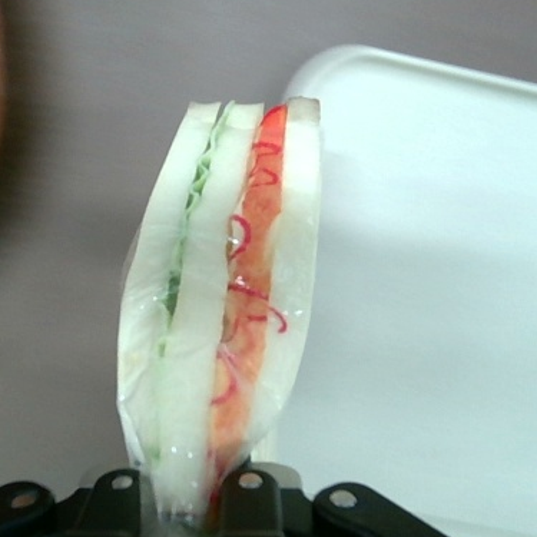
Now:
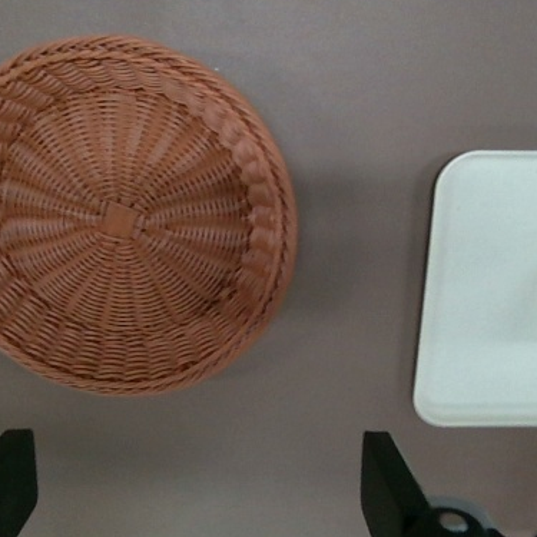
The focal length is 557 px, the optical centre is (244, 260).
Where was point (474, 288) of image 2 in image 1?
[340, 300]
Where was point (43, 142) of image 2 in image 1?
out of view
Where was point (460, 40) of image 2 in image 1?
out of view
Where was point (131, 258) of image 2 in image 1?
out of view
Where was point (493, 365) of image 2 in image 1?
[354, 437]
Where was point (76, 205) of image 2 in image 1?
out of view
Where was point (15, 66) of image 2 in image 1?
out of view
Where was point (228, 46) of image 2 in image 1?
out of view
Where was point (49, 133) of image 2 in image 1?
out of view
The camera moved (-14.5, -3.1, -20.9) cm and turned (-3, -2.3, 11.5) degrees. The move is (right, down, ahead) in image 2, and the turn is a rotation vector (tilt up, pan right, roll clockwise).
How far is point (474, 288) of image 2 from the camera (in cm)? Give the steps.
Same point in image 1: (340, 300)
Lens distortion: small
Corrected for the turn = (340, 300) rotated by (3, 2.3, -11.5) degrees = (366, 249)
Parallax in x = 366 - 474 = -108 px
Pixels from centre = 366 - 244 = 122 px
Depth = (focal length × move right - pixels from centre × move ahead) / parallax = (557 × (-14.5) - 122 × (-20.9)) / (-108) = (-8076.5 - (-2549.8)) / (-108) = -5526.7 / (-108) = 51.2 cm
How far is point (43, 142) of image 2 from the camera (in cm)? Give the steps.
Same point in image 1: out of view, so can't triangulate
Estimated depth ≈ 46.2 cm
